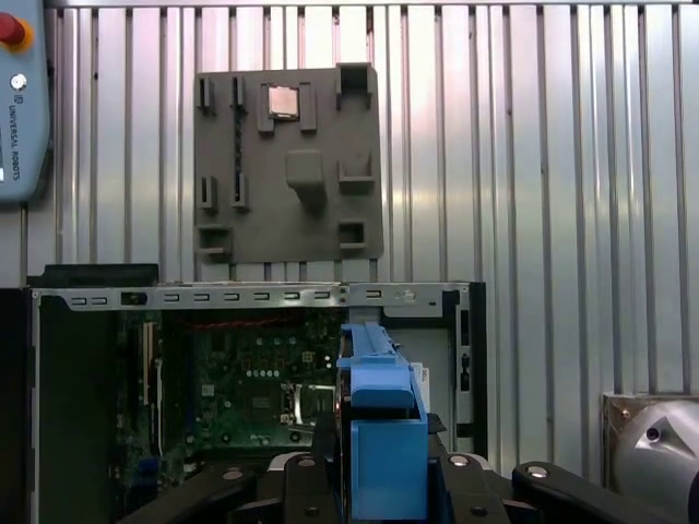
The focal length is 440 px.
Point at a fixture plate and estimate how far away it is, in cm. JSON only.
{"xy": [288, 163], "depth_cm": 34.9}
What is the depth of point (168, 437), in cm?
40.9
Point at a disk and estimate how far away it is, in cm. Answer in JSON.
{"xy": [381, 425], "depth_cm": 12.0}
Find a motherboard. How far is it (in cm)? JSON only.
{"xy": [251, 383], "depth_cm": 46.8}
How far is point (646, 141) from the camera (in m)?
0.50
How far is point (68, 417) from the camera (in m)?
0.36
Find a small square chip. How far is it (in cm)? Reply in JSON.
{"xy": [284, 103], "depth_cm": 48.1}
